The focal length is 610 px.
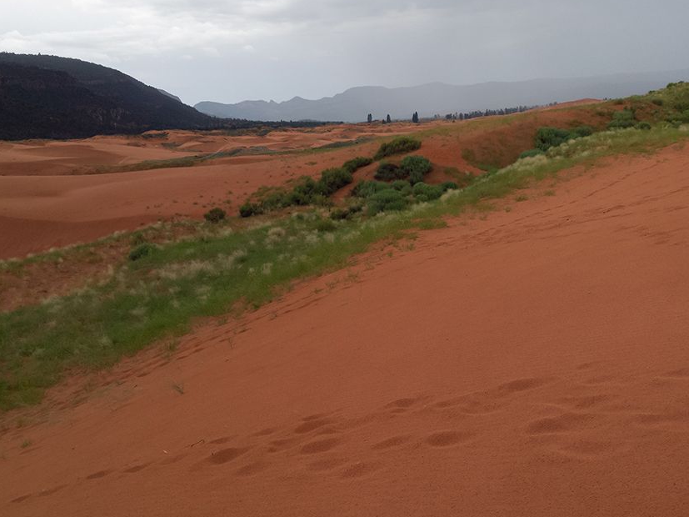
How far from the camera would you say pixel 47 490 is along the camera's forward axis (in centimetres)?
448

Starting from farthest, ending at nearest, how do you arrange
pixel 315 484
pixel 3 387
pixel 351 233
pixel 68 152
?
pixel 68 152 > pixel 351 233 > pixel 3 387 > pixel 315 484

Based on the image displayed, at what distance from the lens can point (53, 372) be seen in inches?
344

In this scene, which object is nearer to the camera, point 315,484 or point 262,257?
point 315,484

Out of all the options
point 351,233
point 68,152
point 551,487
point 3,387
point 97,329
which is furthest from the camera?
point 68,152

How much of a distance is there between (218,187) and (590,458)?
74.9ft

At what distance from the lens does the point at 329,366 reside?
216 inches

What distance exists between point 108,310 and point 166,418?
251 inches

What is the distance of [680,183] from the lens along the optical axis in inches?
370

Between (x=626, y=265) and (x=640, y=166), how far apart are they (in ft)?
24.6

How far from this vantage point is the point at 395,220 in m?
12.6

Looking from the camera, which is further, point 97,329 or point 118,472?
point 97,329

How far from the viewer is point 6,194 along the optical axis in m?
26.0

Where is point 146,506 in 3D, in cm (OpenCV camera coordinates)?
(-117, 145, 362)

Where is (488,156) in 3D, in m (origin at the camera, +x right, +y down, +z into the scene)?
(5.39, -3.84, 22.58)

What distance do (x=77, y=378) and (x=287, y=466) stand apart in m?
5.75

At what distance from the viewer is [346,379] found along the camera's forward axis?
500 centimetres

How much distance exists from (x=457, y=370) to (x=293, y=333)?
299 cm

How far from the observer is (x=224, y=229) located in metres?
18.1

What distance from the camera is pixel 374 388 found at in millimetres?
4615

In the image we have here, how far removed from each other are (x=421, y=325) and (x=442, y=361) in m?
1.10

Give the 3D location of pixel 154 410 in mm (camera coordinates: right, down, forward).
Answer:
(-1809, 1441, 5820)

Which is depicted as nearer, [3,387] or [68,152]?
[3,387]
